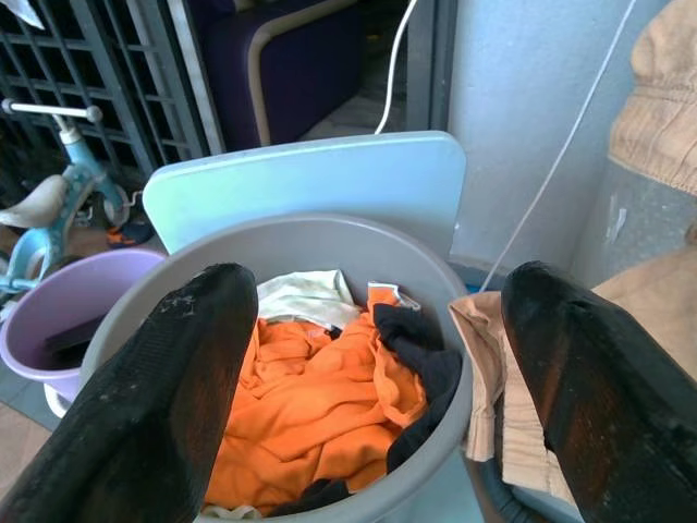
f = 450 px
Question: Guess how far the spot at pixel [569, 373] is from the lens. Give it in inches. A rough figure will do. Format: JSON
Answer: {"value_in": 3}

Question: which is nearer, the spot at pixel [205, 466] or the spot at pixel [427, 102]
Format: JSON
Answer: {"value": "spot at pixel [205, 466]"}

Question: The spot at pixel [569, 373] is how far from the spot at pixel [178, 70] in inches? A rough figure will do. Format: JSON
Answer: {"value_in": 52}

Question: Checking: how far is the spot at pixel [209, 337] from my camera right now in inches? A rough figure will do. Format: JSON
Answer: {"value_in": 3}

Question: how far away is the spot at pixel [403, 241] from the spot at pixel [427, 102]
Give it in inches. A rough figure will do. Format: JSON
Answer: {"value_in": 21}

